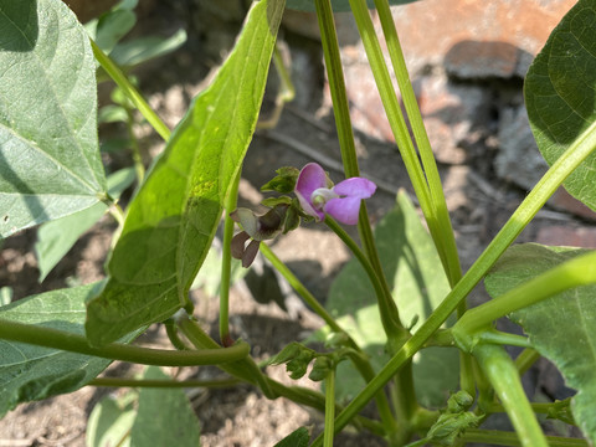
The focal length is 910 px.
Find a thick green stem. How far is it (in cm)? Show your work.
Position in the image: (258, 378)
Edge pixels: (176, 320), (383, 435)
Size in the image = sqrt((383 - 176)^2 + (435 - 320)^2) = 237 px
Real size: about 6.2 cm
Depth = focal length * real size / size in the image = 910 * 6.2 / 237 = 23.8 cm
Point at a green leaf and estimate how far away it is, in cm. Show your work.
Position in the image: (409, 296)
Edge pixels: (399, 194), (424, 402)
Size in the image = sqrt((424 - 399)^2 + (402 - 194)^2) = 209 px
Real size: about 7.3 cm
Depth = focal length * real size / size in the image = 910 * 7.3 / 209 = 31.8 cm
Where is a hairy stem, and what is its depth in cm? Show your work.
Position in the image: (130, 91)
Edge pixels: (90, 39), (168, 138)
Size in the image = sqrt((168 - 90)^2 + (138 - 39)^2) = 126 px
Real size: about 3.3 cm
Depth = focal length * real size / size in the image = 910 * 3.3 / 126 = 23.8 cm
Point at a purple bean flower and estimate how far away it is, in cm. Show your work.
Position in the image: (330, 195)
Edge pixels: (296, 186), (369, 196)
Size in the image = sqrt((369 - 296)^2 + (196 - 186)^2) = 74 px
Real size: about 1.7 cm
Depth = focal length * real size / size in the image = 910 * 1.7 / 74 = 20.9 cm
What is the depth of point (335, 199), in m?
0.200
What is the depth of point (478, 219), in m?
0.368
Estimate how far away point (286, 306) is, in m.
0.383
